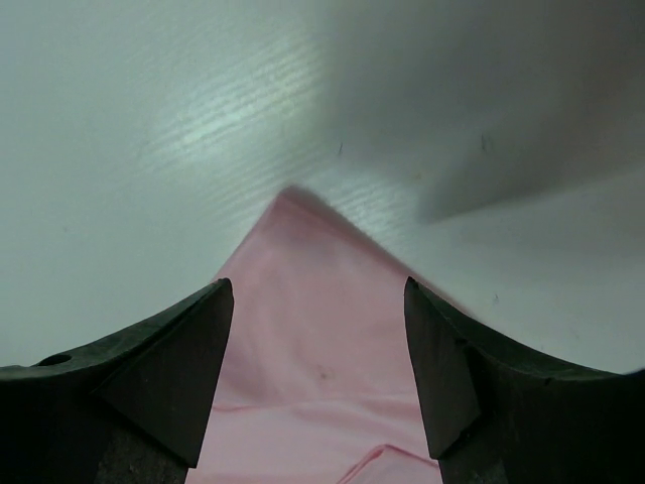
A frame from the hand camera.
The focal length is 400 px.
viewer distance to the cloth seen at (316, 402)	24 cm
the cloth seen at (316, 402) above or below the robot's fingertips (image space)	below
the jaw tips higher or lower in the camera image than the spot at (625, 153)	lower
